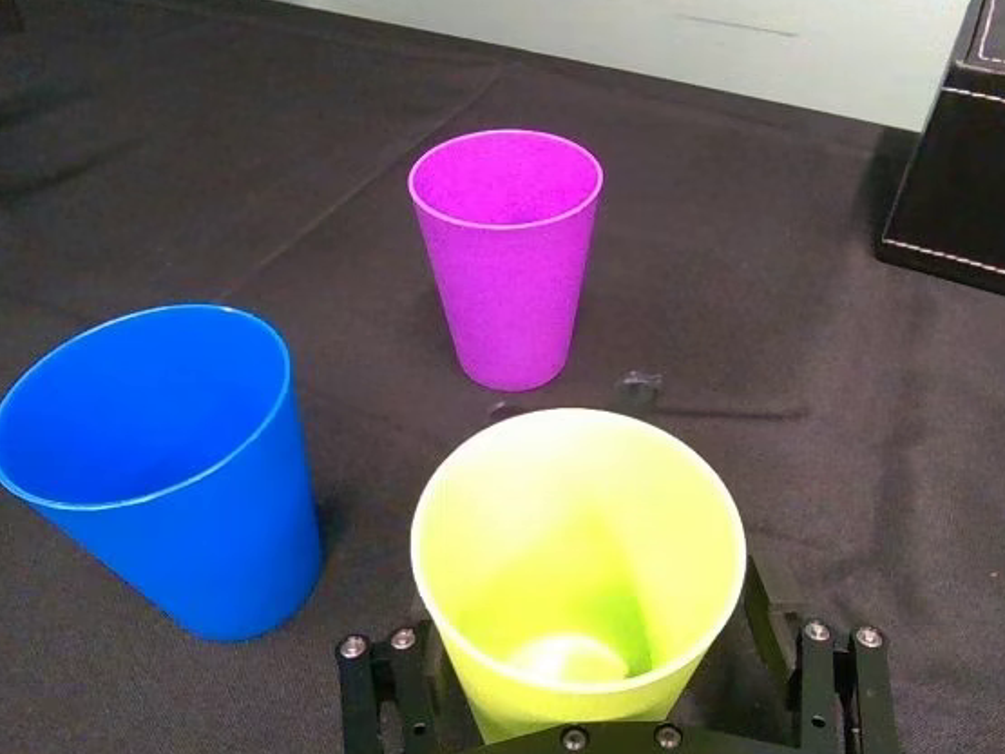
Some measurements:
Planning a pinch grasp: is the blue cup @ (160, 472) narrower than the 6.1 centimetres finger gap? No
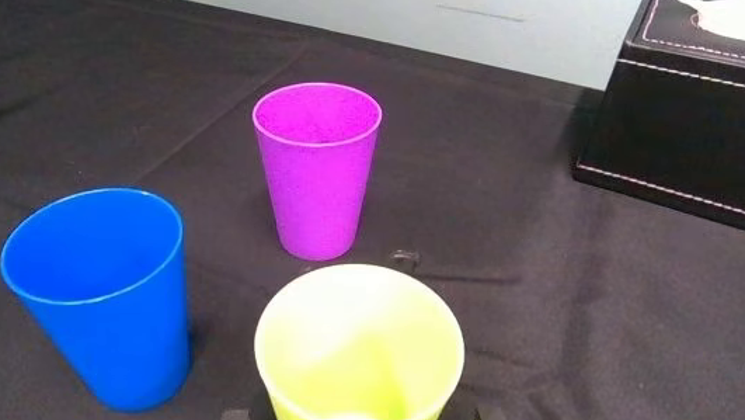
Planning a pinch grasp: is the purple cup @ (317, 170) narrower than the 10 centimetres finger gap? Yes
